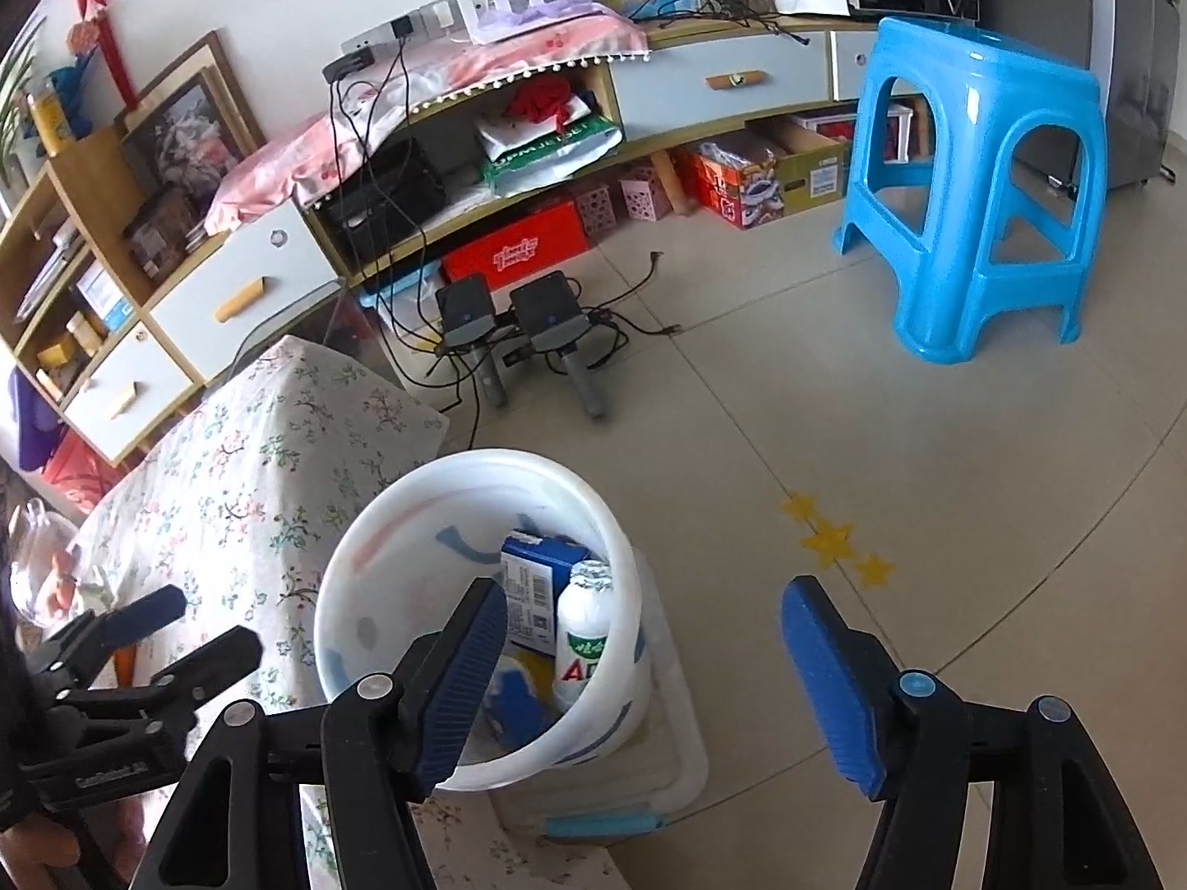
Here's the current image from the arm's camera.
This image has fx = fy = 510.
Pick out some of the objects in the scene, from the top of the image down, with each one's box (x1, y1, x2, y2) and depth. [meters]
blue plastic stool: [834, 17, 1107, 363]; 0.371 m
yellow cardboard box: [679, 117, 847, 228]; 0.851 m
red box: [811, 118, 856, 141]; 0.925 m
red box: [441, 199, 589, 290]; 0.910 m
white plastic bucket: [315, 450, 651, 791]; 0.298 m
white bottle: [552, 560, 614, 712]; 0.283 m

